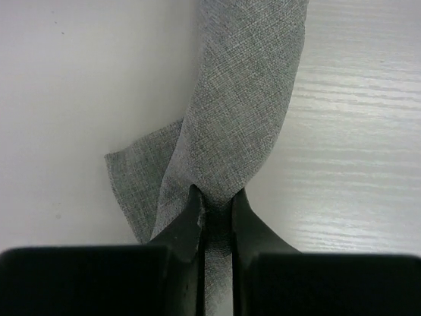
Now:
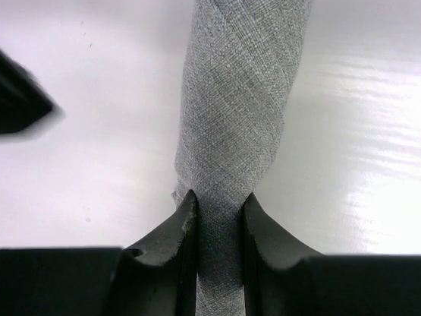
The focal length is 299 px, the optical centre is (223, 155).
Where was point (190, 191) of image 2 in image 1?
on the gripper
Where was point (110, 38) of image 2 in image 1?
[90, 27]
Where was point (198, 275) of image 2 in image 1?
moved
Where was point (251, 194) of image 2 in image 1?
on the gripper
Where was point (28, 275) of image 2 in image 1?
on the gripper
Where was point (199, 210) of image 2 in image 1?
on the gripper
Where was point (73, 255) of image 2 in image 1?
on the gripper
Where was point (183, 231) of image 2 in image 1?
on the gripper
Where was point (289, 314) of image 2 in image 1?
on the gripper
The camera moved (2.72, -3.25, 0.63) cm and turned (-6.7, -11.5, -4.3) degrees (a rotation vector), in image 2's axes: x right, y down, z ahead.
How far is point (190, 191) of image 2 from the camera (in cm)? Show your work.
Same point in image 1: it moves with the camera, so can't triangulate
Estimated depth ≈ 13.6 cm
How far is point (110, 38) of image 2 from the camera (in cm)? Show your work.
Same point in image 1: (90, 27)
Lens distortion: small
Corrected for the turn = (90, 27) rotated by (6.7, 11.5, 4.3) degrees = (162, -14)
Disparity in x = 162 − 110 = 52 px
Pixels from centre = 162 − 223 = -61 px
Depth = (focal length × move right − pixels from centre × move ahead) ÷ disparity = (299 × 2.72 − (-61) × 0.63) ÷ 52 = (813.28 − (-38.43)) ÷ 52 = 851.71 ÷ 52 = 16.4 cm
